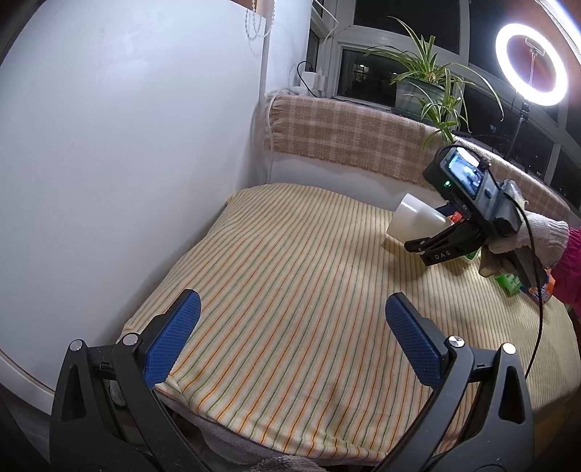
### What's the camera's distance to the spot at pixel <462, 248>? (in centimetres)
18.8cm

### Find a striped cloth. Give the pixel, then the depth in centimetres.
<291, 254>, 29.9cm

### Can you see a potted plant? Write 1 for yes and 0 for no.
1

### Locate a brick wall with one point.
I can't find the brick wall in this picture.

